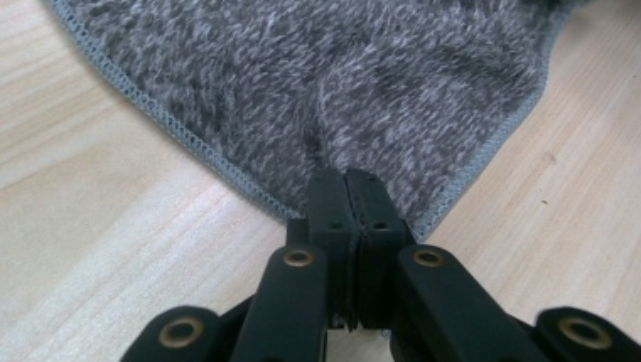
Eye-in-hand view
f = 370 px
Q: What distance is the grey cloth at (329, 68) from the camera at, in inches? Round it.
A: 5 inches
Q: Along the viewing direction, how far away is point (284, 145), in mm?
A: 103 millimetres
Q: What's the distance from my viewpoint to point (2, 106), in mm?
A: 106 millimetres
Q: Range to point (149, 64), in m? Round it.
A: 0.10 metres
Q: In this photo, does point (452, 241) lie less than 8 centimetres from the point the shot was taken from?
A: no
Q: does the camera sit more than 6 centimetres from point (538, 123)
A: yes
